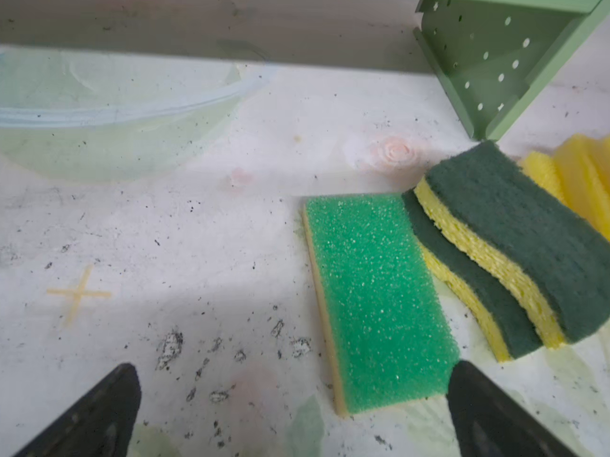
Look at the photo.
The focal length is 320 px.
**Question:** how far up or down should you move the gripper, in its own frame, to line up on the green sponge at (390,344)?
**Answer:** Down 50 millimeters.

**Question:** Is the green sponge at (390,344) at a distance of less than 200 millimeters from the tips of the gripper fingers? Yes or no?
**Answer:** Yes.

